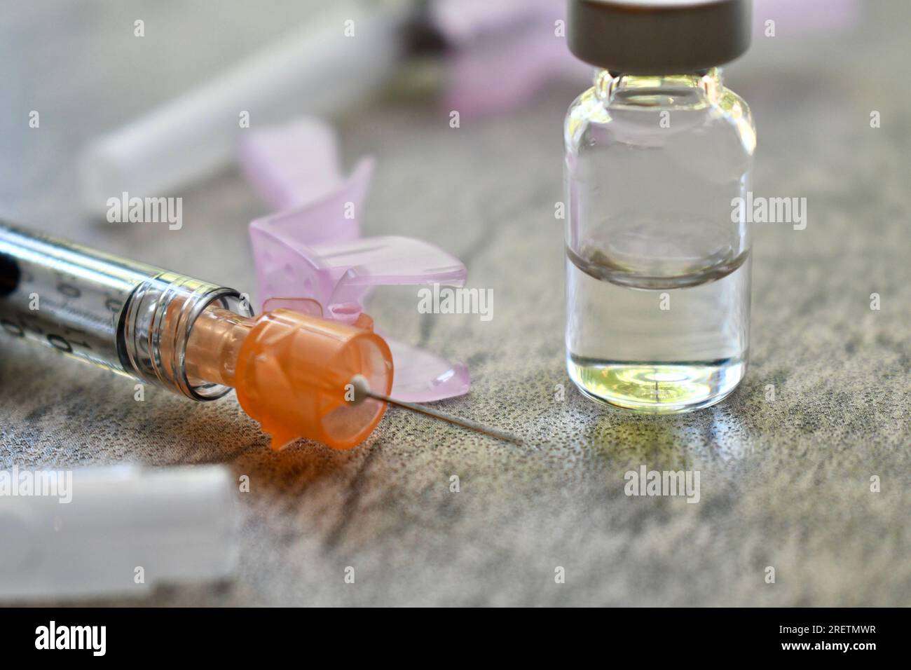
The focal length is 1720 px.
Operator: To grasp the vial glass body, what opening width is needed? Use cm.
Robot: 1.5 cm
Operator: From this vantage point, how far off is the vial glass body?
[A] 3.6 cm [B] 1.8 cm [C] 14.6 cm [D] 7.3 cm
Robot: [C]
